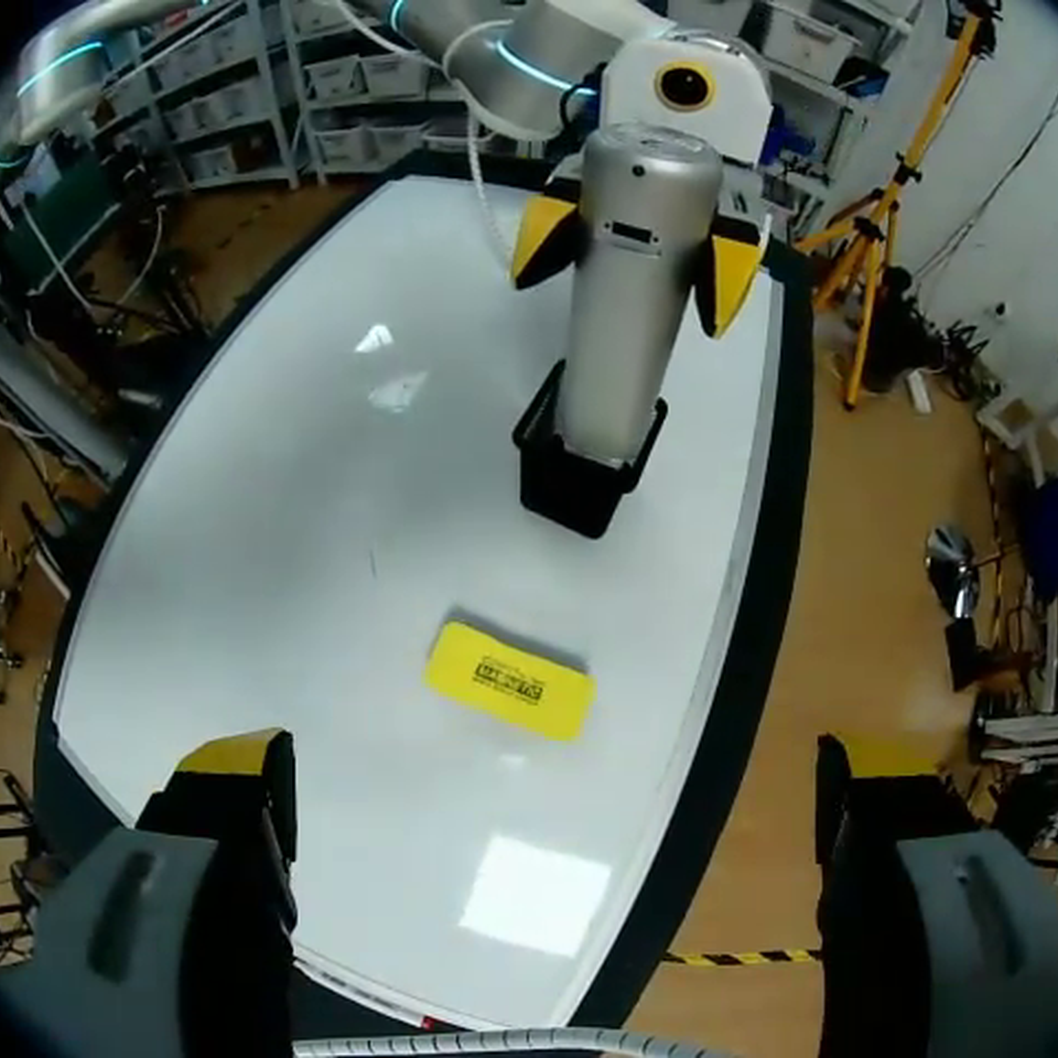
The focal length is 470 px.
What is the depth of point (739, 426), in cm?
40.6
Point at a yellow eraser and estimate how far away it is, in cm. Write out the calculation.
Pixel: (479, 671)
Edge pixels: (432, 651), (585, 714)
Size in the image = √((585 − 432)² + (714 − 651)²) = 165 px
Actual size ≈ 11.0 cm
Depth = focal length × actual size ÷ size in the image = 470 × 11.0 ÷ 165 = 31.3 cm
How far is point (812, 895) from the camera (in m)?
0.90
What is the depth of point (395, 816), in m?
0.28
